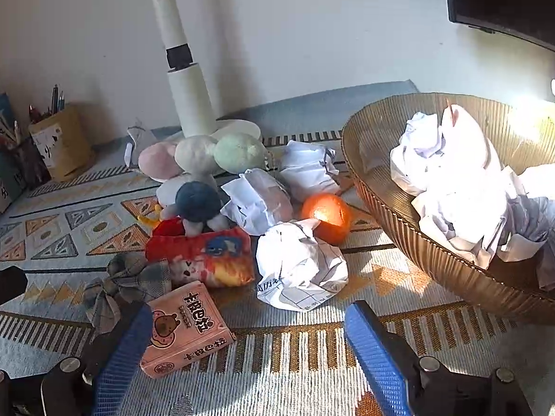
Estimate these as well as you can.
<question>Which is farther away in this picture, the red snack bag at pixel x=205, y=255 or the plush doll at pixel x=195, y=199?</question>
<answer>plush doll</answer>
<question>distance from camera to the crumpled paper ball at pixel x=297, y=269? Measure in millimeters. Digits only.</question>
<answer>170</answer>
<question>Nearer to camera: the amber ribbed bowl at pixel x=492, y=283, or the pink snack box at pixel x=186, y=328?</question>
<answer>amber ribbed bowl</answer>
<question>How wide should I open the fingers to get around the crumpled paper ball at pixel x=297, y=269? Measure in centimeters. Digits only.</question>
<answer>5.8</answer>
